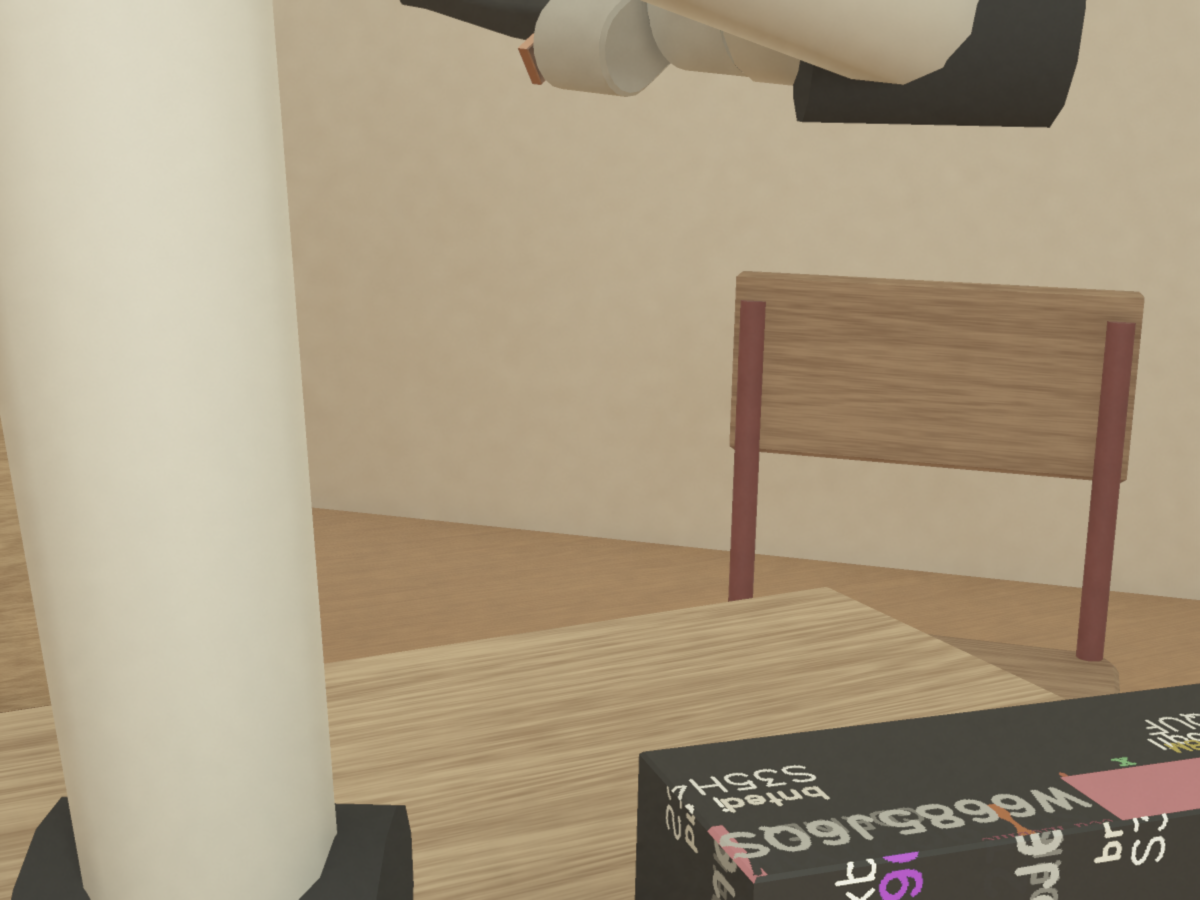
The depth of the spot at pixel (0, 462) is 2.52 m.
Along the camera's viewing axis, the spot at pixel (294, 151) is 3.77 m out.
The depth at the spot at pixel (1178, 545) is 3.35 m.
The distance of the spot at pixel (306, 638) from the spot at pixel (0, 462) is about 2.35 m.
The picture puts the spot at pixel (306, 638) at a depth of 0.36 m.
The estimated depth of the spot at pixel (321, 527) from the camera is 3.78 m.
